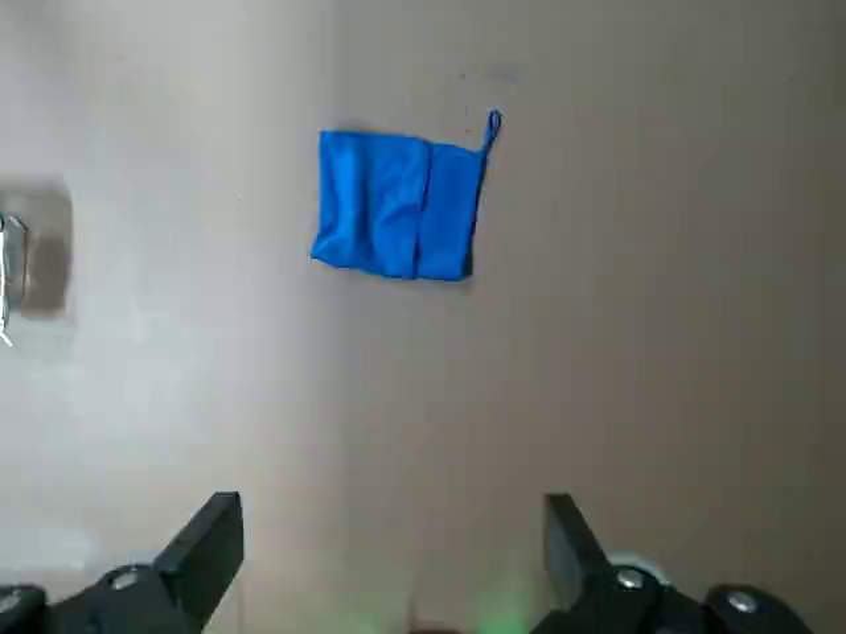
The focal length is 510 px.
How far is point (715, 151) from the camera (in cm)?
54.0
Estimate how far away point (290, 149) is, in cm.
55.5
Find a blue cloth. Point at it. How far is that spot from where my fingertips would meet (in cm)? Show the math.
Where the fingertips would meet: pixel (396, 498), depth ≈ 15.6 cm
Blue cloth: pixel (398, 194), depth ≈ 55.2 cm
Ahead = object depth - fingertip depth = 55.2 - 15.6 = 39.6 cm
Right of the fingertips ≈ -2.0 cm
Down from the fingertips ≈ -18.9 cm
Straight-line distance = √(ahead² + right² + down²) = √(39.6² + (-2.0)² + (-18.9)²) = 43.9 cm
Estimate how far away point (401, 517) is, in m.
0.625
